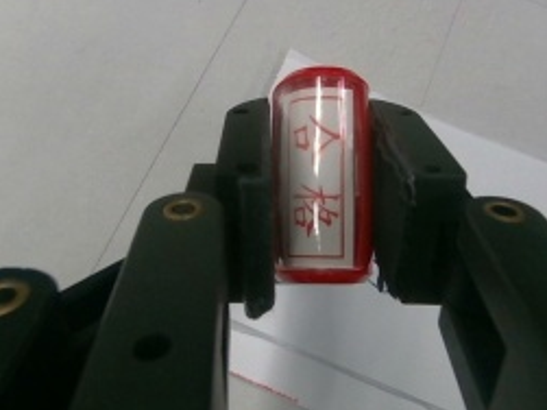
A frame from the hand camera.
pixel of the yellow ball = no yellow ball in view
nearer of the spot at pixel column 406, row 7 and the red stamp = red stamp
